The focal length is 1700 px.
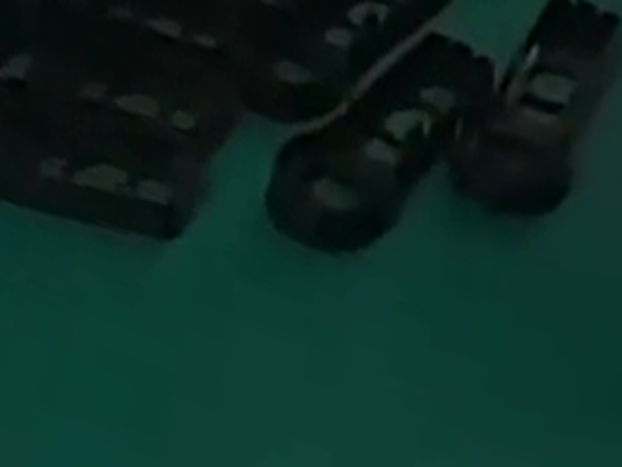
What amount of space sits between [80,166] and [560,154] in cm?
9.0

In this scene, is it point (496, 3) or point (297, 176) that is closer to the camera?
point (297, 176)

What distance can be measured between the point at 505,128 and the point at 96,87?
0.079 meters

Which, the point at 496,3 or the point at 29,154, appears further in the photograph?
the point at 496,3

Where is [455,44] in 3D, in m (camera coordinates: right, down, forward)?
(0.029, -0.037, 0.335)

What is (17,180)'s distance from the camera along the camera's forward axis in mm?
312

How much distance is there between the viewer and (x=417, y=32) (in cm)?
33.9

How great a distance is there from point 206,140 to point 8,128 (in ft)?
0.121

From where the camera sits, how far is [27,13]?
336mm

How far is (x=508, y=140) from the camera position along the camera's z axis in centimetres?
32.3

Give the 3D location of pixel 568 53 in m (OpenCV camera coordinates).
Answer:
(0.053, -0.037, 0.346)

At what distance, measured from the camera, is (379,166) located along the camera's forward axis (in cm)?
32.1

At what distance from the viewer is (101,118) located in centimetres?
32.1

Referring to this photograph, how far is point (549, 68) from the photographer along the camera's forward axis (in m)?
0.346

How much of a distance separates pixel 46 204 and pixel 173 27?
0.162ft

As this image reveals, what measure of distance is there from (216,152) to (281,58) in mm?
26

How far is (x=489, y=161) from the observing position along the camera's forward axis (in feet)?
1.048

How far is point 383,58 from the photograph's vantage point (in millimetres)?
337

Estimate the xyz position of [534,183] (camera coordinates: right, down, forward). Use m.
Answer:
(0.042, -0.009, 0.319)

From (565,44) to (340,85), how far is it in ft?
0.160
